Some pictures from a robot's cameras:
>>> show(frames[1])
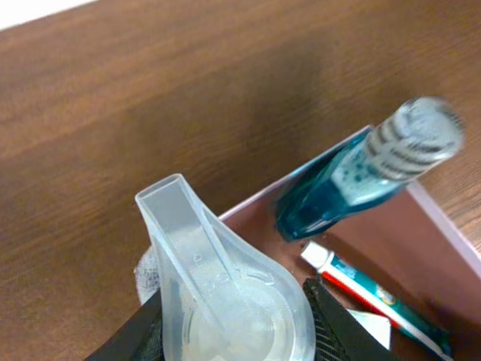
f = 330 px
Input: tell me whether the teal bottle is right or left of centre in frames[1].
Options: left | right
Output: right
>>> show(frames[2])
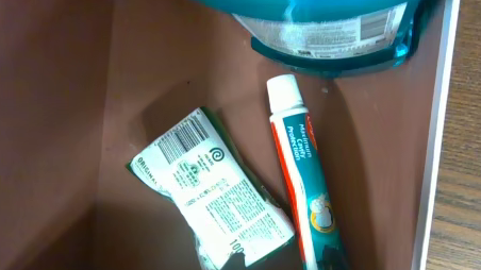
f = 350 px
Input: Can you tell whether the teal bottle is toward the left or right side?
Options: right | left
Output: right
